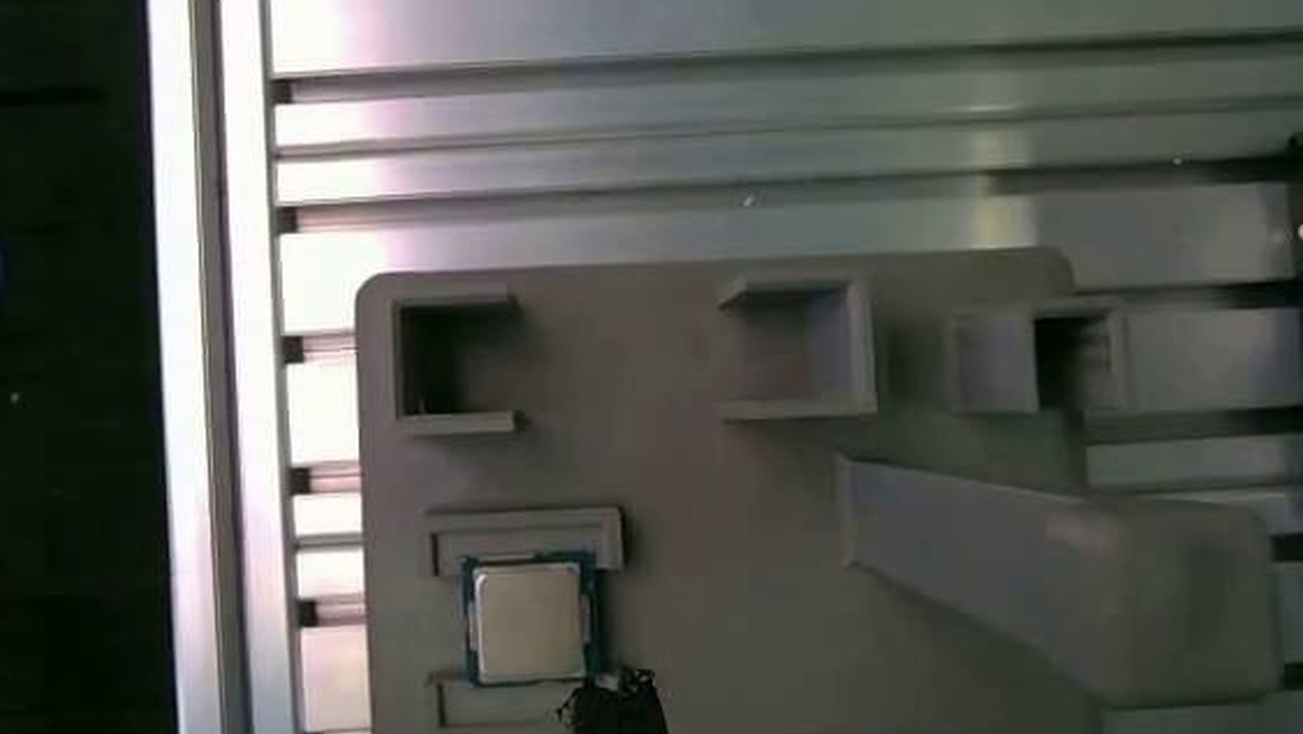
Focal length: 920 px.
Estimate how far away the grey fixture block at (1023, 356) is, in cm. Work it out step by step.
Real size ≈ 4.9 cm
Endpoints: (946, 361), (1128, 351)
Apparent size = √((1128 − 946)² + (361 − 351)²) = 182 px
Depth = focal length × real size / apparent size = 920 × 4.9 / 182 = 24.8 cm
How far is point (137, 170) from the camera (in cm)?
113.4
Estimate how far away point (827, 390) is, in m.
0.26
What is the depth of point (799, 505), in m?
0.27
